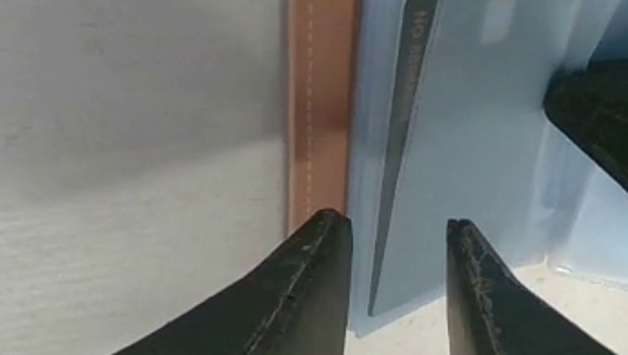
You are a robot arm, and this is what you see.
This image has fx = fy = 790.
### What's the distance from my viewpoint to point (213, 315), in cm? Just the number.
9.7

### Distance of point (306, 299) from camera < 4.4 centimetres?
No

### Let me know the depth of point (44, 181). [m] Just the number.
0.155

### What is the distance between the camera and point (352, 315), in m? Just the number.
0.212

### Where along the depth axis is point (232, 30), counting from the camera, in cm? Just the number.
15.1

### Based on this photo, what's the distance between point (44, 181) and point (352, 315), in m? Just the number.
0.091

